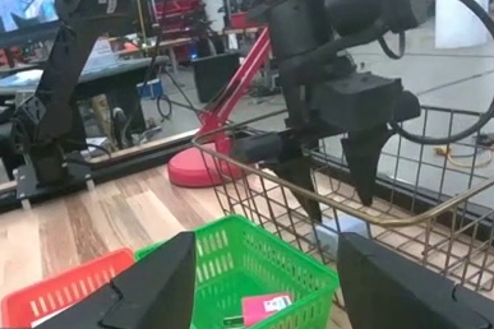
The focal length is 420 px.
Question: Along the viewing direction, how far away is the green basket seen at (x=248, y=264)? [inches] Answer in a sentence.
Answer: The depth of the green basket seen at (x=248, y=264) is 16.1 inches.

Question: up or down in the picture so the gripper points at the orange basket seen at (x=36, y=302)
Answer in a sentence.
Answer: As shown by the wrist cam, the gripper reaches the orange basket seen at (x=36, y=302) in aim by moving down.

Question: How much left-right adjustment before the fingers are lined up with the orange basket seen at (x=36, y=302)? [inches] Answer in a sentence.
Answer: The horizontal offset in the image from the tool tip to the orange basket seen at (x=36, y=302) is 6.7 inches left.

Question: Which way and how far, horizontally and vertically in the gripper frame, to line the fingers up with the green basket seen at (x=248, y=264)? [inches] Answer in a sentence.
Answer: Aligning the claw with the green basket seen at (x=248, y=264) in the end effector's frame takes 0.3 inches right and 6.6 inches down.

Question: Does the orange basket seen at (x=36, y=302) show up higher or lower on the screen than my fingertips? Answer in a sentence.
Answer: The orange basket seen at (x=36, y=302) is lower in the image.

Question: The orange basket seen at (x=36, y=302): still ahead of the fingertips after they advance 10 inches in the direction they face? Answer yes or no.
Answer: No

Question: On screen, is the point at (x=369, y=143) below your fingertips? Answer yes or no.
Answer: No.

